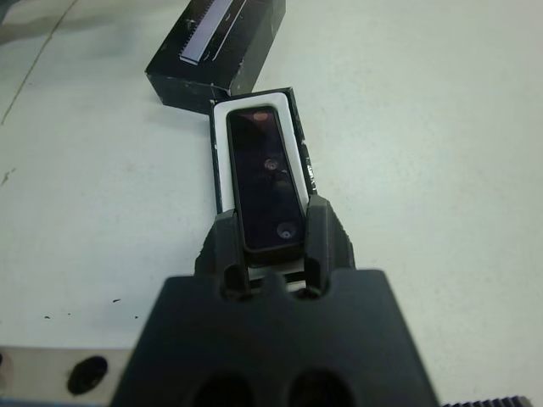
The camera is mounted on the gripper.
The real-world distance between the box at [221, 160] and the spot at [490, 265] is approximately 0.143m.
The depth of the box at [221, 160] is 0.124m.
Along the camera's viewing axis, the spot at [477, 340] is 0.112m out.
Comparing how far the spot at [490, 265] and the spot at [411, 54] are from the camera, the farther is the spot at [411, 54].
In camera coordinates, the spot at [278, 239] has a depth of 0.107m.
